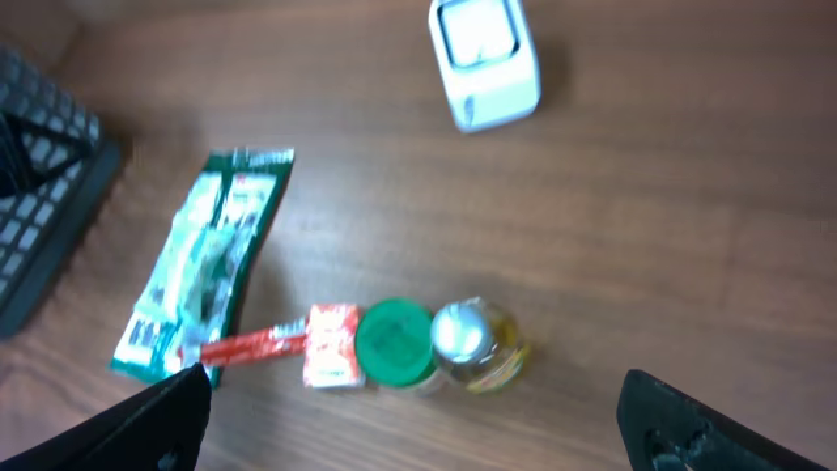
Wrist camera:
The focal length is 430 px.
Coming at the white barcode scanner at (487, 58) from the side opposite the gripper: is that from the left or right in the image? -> right
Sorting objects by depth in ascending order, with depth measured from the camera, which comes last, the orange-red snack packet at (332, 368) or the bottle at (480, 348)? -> the orange-red snack packet
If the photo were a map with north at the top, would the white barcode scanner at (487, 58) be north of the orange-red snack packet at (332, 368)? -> yes
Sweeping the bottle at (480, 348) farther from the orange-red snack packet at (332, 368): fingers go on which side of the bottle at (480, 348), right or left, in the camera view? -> left
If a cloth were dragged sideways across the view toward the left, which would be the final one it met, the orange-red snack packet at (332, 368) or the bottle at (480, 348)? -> the orange-red snack packet
